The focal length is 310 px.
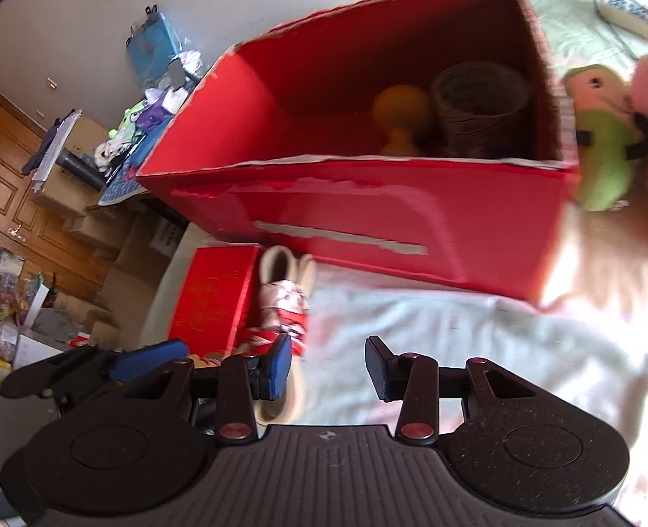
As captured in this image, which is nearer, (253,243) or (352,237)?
(352,237)

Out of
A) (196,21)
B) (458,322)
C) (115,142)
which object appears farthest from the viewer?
(115,142)

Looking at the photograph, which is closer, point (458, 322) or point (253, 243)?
point (458, 322)

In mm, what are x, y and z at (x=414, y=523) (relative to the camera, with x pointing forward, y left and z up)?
(33, -13, -39)

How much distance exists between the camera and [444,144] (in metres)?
0.239

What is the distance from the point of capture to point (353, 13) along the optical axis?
7.80 inches

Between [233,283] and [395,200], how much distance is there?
0.152m

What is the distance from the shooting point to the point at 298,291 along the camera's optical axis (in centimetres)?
21.9

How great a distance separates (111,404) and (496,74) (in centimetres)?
31.1

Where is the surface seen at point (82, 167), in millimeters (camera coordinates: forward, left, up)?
(729, 773, 307)

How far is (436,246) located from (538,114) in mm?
118

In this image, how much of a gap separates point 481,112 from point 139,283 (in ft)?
6.846

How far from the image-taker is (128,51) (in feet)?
2.246

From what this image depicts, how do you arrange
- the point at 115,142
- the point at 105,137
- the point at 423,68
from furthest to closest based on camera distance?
the point at 105,137 > the point at 115,142 > the point at 423,68

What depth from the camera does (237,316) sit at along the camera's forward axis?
0.720ft

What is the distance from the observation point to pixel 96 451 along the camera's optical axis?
0.040 metres

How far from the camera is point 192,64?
0.672 m

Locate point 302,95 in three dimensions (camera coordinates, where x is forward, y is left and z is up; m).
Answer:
(0.322, 0.025, 0.194)

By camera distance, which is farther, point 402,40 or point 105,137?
point 105,137

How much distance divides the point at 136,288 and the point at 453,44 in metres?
2.132

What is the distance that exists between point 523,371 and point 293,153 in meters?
0.309

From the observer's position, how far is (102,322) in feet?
5.302

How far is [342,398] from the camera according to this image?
202 millimetres
